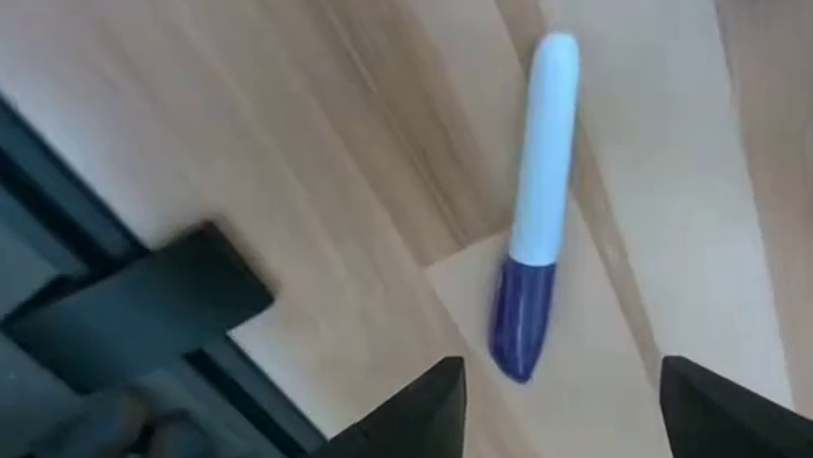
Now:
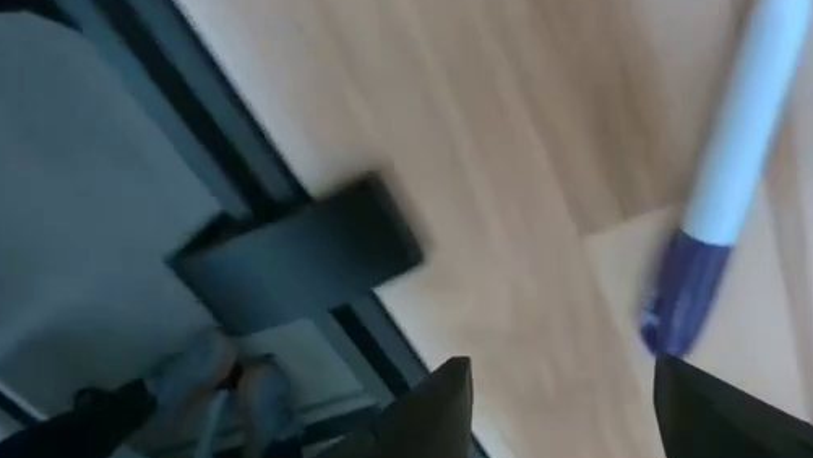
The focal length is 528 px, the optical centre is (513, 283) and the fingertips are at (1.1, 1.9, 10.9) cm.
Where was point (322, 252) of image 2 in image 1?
[164, 301]
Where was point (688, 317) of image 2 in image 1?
[529, 336]
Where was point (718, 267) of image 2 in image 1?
[546, 286]
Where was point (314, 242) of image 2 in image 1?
[156, 290]
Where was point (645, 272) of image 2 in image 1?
[488, 294]
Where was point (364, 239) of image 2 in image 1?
[208, 284]
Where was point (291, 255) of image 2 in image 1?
[133, 305]
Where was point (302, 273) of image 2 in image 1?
[146, 323]
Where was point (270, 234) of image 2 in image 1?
[108, 286]
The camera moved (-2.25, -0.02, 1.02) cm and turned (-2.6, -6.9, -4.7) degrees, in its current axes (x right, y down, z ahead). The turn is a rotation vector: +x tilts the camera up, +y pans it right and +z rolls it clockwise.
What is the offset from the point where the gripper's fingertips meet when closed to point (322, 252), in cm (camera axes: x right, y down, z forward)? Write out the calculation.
In image 1: (164, 301)
Lens distortion: small
Corrected for the turn = (164, 301) rotated by (2.6, 6.9, 4.7) degrees = (249, 252)
Shift in x = 249 − 322 = -73 px
Pixels from centre = 249 − 513 = -264 px
Depth = (focal length × move right − pixels from centre × move ahead) ÷ shift = (528 × (-2.25) − (-264) × 1.02) ÷ (-73) = (-1188 − (-269.28)) ÷ (-73) = -918.72 ÷ (-73) = 12.6 cm
Right of the camera = (x − centre x) × depth ÷ focal length = (322 − 513) × 12.6 ÷ 528 = -4.6 cm
Down from the camera = (y − centre y) × depth ÷ focal length = (252 − 283) × 12.6 ÷ 528 = -0.7 cm
Offset = (right, down, depth) − fingertips = (-4.6, -0.7, 12.6) − (1.1, 1.9, 10.9) = (-5.7, -2.6, 1.7) cm
Between the fingers? no
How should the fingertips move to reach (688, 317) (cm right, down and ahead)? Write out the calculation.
In image 1: (529, 336)
Lens distortion: small
Corrected for the turn = (529, 336) rotated by (2.6, 6.9, 4.7) degrees = (589, 316)
Shift in x = 589 − 688 = -99 px
Pixels from centre = 589 − 513 = 76 px
Depth = (focal length × move right − pixels from centre × move ahead) ÷ shift = (528 × (-2.25) − 76 × 1.02) ÷ (-99) = (-1188 − 77.52) ÷ (-99) = -1265.52 ÷ (-99) = 12.8 cm
Right of the camera = (x − centre x) × depth ÷ focal length = (688 − 513) × 12.8 ÷ 528 = 4.2 cm
Down from the camera = (y − centre y) × depth ÷ focal length = (317 − 283) × 12.8 ÷ 528 = 0.8 cm
Offset = (right, down, depth) − fingertips = (4.2, 0.8, 12.8) − (1.1, 1.9, 10.9) = (3.1, -1.1, 1.9) cm
Between the fingers? no
